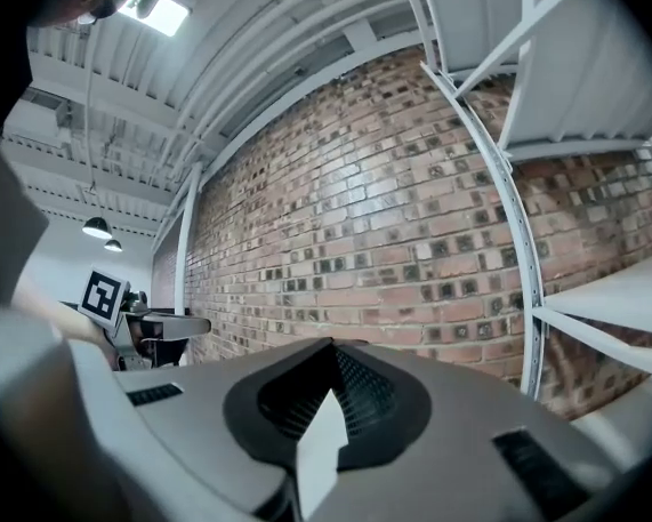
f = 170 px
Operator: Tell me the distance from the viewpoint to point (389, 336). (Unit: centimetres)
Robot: 48.9 cm.
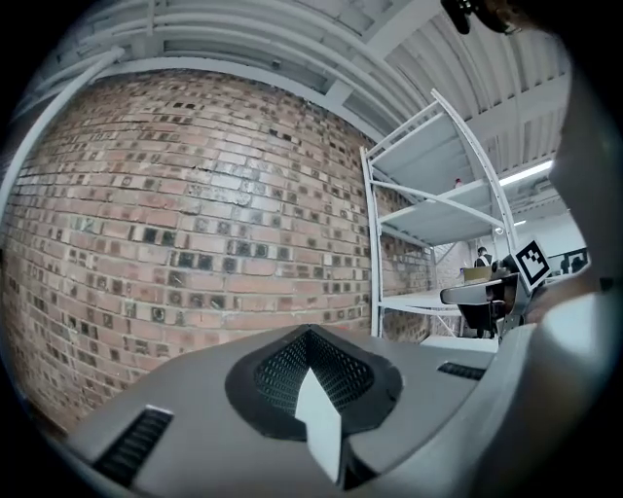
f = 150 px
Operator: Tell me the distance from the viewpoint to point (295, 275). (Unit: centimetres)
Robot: 55.3 cm.
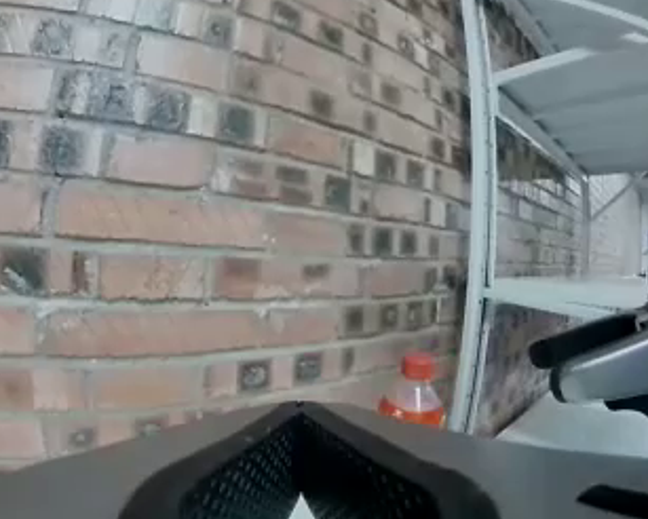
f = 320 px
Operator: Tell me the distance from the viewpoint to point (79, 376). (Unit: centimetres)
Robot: 27.3 cm.
